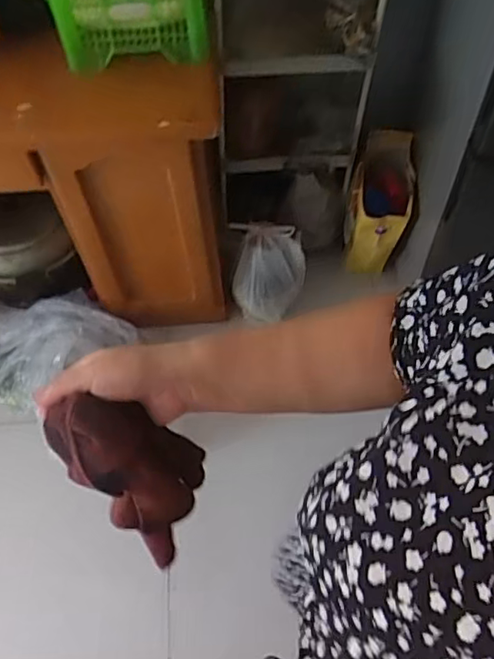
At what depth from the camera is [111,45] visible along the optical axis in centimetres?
112.5

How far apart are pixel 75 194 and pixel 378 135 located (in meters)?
0.780

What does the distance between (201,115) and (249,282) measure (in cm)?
40.7

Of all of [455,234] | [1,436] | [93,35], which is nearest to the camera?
[93,35]

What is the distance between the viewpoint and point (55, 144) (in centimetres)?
108.1

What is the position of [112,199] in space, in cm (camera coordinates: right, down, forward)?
(-27.3, -26.3, 121.4)

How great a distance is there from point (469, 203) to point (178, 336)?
0.845m

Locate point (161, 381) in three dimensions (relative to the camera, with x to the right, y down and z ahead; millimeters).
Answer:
(-65, 39, 449)

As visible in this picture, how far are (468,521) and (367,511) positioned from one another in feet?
0.210

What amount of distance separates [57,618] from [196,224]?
3.313 feet

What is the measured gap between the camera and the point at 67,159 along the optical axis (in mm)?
1116

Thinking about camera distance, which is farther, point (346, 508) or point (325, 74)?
point (325, 74)

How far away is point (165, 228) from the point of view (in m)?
1.311

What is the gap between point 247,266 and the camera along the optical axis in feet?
4.833

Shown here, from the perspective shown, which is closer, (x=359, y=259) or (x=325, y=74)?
(x=325, y=74)

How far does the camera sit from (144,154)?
1.090 meters

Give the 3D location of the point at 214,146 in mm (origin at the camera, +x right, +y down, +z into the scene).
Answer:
(-61, -344, 1121)

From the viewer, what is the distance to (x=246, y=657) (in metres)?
1.270

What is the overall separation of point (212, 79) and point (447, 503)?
1.203m

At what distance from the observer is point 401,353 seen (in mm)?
428

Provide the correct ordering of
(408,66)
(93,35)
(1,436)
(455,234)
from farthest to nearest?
(1,436)
(408,66)
(455,234)
(93,35)

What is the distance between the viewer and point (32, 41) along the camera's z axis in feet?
3.945

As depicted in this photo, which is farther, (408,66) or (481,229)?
(408,66)
